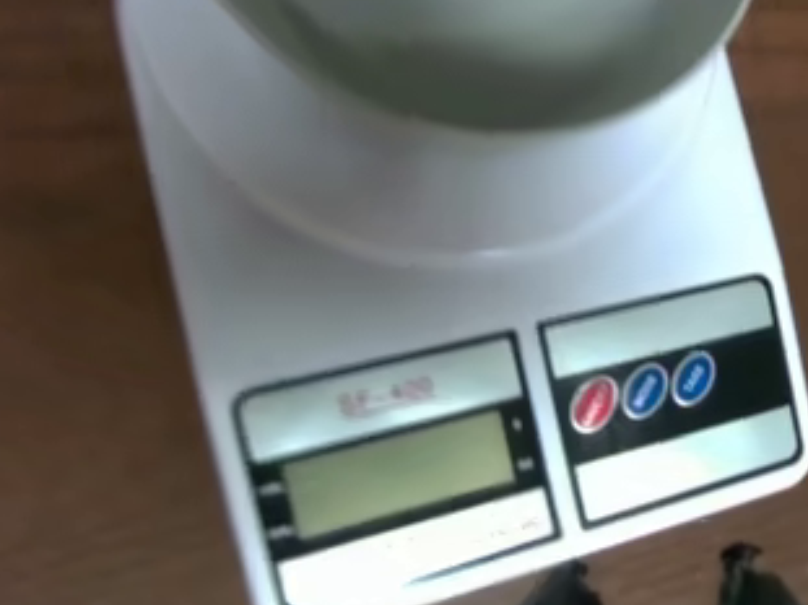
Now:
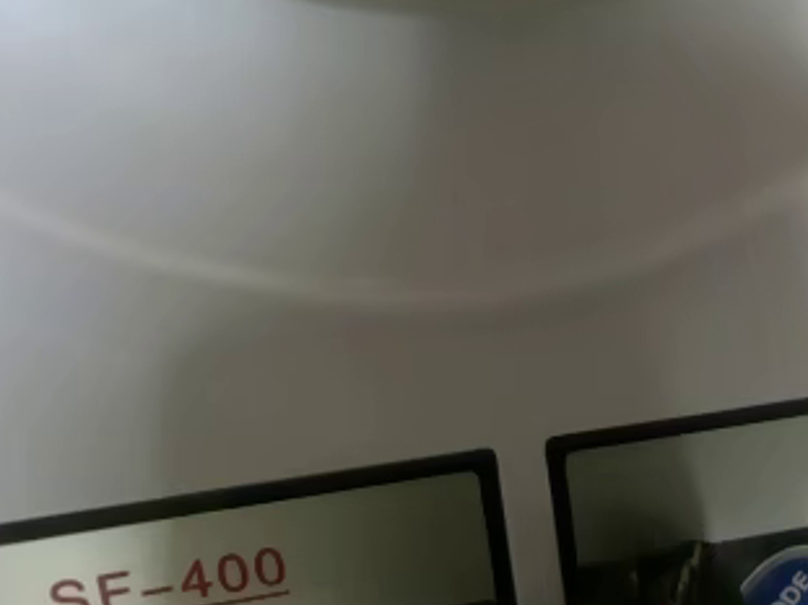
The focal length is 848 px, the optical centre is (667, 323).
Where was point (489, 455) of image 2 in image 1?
[514, 330]
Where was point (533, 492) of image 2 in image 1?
[533, 345]
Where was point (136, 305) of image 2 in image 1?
[362, 278]
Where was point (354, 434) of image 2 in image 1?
[457, 326]
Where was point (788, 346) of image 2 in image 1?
[633, 277]
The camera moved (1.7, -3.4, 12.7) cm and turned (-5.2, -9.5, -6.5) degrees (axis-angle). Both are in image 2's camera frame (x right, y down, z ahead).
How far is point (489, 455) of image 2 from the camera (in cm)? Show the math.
Match in image 1: (514, 330)
Lens distortion: small
With the camera's turn undone = (514, 330) rotated by (5.2, 9.5, 6.5) degrees = (660, 244)
Shift in y = 244 - 455 = -211 px
Pixels from centre = 244 - 323 = -79 px
Depth = (focal length × move down - pixels from centre × move ahead) / shift = (848 × (-3.4) - (-79) × 12.7) / (-211) = (-2883.2 - (-1003.3)) / (-211) = -1879.9 / (-211) = 8.9 cm
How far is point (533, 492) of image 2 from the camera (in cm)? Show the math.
Match in image 1: (533, 345)
Lens distortion: small
With the camera's turn undone = (533, 345) rotated by (5.2, 9.5, 6.5) degrees = (677, 261)
Shift in y = 261 - 492 = -231 px
Pixels from centre = 261 - 323 = -62 px
Depth = (focal length × move down - pixels from centre × move ahead) / shift = (848 × (-3.4) - (-62) × 12.7) / (-231) = (-2883.2 - (-787.4)) / (-231) = -2095.8 / (-231) = 9.1 cm
